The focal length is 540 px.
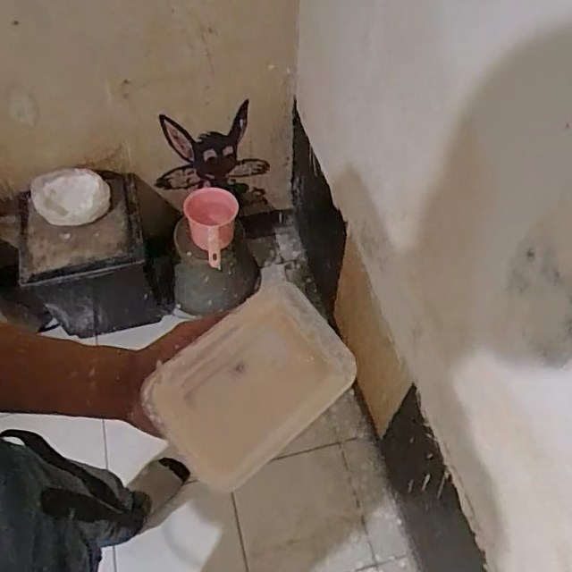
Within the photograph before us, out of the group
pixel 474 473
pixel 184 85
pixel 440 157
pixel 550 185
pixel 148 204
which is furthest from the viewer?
pixel 148 204

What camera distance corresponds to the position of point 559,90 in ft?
1.52

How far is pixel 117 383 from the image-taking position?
0.48 meters

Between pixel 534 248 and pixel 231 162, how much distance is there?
41.43 inches

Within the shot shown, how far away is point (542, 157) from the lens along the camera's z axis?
0.51 m

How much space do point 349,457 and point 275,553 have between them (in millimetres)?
294

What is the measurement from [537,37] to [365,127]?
34.28 inches

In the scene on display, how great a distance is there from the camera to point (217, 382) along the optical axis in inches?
19.67

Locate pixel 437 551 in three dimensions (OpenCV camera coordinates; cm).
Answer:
(35.8, 62.8, 127.8)

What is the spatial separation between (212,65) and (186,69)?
0.06m

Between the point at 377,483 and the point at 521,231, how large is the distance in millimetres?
969

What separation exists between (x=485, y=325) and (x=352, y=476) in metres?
0.82

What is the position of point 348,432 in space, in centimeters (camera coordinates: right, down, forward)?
(16.5, 38.8, 143.6)

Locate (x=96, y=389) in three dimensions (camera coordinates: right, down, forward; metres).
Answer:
(-0.167, 0.091, 0.475)

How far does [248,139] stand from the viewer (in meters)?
1.43

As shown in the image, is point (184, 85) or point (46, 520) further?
point (184, 85)

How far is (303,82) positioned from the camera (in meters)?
1.29

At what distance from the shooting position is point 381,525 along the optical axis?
4.316ft

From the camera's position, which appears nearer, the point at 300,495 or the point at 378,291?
the point at 378,291

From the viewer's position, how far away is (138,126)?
4.293 ft

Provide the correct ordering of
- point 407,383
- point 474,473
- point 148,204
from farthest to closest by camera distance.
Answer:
point 148,204, point 407,383, point 474,473

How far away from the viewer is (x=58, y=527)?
516 millimetres

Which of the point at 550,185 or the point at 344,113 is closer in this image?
the point at 550,185
